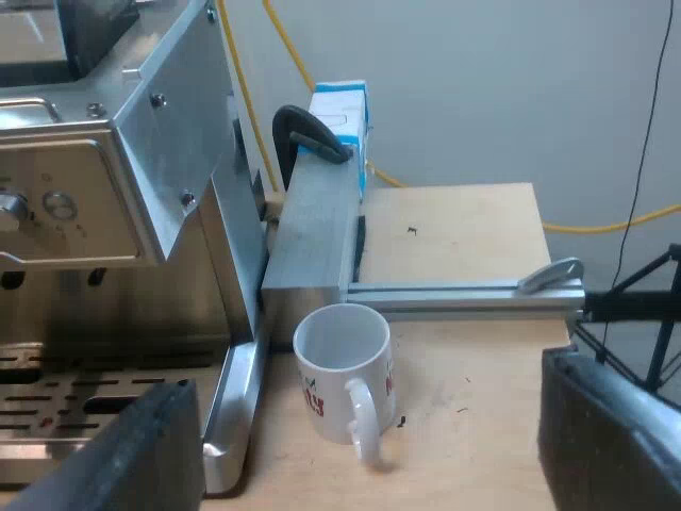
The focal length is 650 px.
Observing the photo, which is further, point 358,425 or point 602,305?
point 602,305

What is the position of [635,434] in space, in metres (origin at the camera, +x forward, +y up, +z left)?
(0.081, -0.021, -0.035)

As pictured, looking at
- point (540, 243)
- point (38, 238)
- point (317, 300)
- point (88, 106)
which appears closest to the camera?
point (88, 106)

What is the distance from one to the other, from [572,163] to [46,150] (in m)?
1.262

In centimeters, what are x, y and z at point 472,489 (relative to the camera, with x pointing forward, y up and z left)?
(52.5, -17.8, -9.9)

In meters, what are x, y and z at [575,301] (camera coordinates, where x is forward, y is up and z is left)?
(0.658, -0.035, -0.227)

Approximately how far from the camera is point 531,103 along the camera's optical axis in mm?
1364

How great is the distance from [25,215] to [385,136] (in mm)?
1130

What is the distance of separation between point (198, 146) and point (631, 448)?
451 mm

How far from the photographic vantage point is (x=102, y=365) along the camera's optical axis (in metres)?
0.594

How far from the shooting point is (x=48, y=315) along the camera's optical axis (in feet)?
1.977

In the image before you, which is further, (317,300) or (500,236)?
(500,236)

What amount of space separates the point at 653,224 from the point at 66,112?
1.426 m

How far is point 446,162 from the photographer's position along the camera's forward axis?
4.839 feet

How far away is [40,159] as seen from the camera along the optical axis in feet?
1.208

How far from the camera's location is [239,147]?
61.0cm

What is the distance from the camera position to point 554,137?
1.401 metres

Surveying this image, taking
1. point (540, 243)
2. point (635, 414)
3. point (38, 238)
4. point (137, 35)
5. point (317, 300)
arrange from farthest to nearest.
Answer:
point (540, 243), point (317, 300), point (137, 35), point (38, 238), point (635, 414)

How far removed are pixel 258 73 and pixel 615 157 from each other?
788 millimetres

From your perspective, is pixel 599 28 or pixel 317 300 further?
pixel 599 28

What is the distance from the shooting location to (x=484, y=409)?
1.932ft

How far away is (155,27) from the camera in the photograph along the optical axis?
464 millimetres

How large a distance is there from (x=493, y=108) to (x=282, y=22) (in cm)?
47.2
